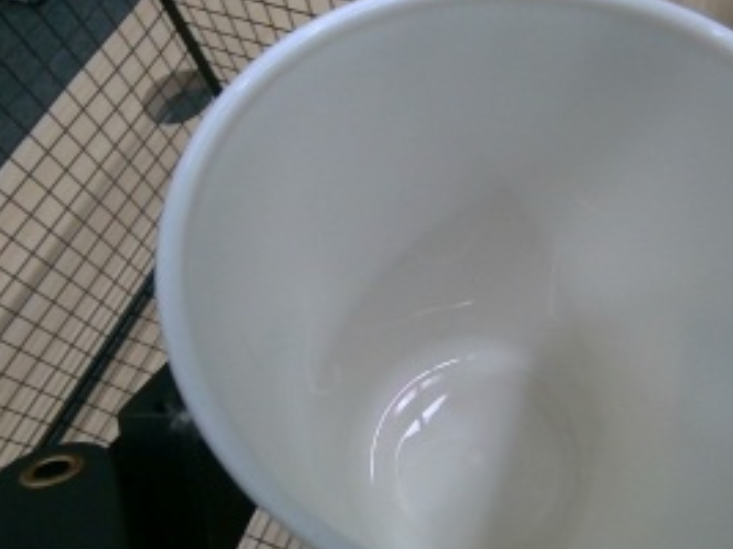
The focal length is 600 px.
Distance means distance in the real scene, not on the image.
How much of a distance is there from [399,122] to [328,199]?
0.013 meters

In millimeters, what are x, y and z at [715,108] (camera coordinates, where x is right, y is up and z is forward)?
(37, 18, 60)

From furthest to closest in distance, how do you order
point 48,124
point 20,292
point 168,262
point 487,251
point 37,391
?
point 48,124
point 20,292
point 37,391
point 487,251
point 168,262

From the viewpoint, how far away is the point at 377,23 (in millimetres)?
62

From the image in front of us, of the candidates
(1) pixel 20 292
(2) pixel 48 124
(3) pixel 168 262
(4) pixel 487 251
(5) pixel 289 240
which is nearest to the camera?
(3) pixel 168 262

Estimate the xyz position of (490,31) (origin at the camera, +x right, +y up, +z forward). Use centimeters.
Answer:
(1.4, 2.7, 6.5)

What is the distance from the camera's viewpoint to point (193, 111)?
425mm

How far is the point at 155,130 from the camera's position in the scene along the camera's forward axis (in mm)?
421

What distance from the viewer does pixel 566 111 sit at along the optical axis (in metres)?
0.072

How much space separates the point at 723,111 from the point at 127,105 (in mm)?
439

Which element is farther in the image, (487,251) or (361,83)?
(487,251)

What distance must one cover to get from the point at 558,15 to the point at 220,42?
1.407 feet

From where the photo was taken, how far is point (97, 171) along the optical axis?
1.334ft

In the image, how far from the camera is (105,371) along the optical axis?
338mm

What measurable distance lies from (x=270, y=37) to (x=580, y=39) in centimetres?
41.7

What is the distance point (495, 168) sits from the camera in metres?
0.083

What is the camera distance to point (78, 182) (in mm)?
388

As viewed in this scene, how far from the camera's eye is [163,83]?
441 millimetres

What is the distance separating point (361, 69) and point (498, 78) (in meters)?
0.017

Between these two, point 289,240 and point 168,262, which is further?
point 289,240

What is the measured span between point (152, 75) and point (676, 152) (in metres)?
0.443

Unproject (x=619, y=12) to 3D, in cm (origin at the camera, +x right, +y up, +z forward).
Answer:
(2.6, 2.8, 6.0)

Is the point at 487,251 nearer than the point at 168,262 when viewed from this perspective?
No
